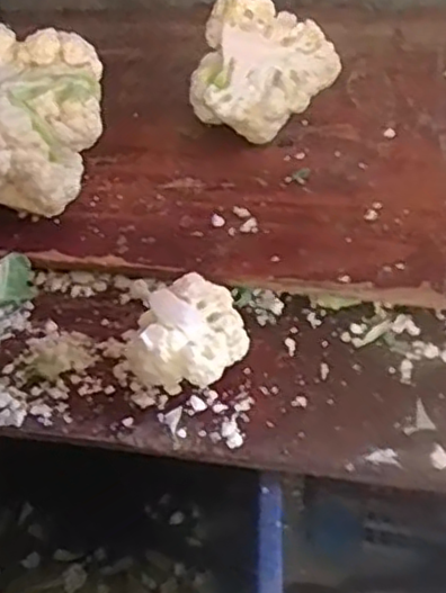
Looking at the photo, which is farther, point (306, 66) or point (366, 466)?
point (306, 66)

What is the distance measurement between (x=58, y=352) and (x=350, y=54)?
1.883ft

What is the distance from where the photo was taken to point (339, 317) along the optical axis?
671 millimetres

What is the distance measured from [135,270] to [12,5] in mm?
700

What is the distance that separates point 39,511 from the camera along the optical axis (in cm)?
90.1

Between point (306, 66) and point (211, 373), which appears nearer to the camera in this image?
point (211, 373)

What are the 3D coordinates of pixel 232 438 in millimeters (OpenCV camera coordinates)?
(7, 105, 589)

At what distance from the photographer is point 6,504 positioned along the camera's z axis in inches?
35.71

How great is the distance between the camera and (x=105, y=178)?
2.698 ft

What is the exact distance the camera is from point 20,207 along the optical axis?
2.472ft

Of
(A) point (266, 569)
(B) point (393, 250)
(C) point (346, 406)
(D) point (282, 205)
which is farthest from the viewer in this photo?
(D) point (282, 205)

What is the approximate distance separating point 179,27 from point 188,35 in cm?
3.6

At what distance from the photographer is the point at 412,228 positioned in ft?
2.361

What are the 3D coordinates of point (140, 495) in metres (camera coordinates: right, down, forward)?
(-0.094, 0.226, 0.904)

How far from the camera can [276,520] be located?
1.871 ft

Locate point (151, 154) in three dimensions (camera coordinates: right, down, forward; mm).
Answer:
(-79, -157, 853)

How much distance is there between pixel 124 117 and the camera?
91.3cm

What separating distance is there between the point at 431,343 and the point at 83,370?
0.944 ft

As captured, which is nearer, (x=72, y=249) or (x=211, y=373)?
(x=211, y=373)

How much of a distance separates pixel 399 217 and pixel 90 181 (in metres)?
0.319

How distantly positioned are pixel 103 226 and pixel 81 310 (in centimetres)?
9.2

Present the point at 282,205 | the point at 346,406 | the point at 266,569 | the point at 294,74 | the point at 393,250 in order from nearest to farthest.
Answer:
the point at 266,569 → the point at 346,406 → the point at 393,250 → the point at 282,205 → the point at 294,74

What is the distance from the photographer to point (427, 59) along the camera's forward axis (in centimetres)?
99.1
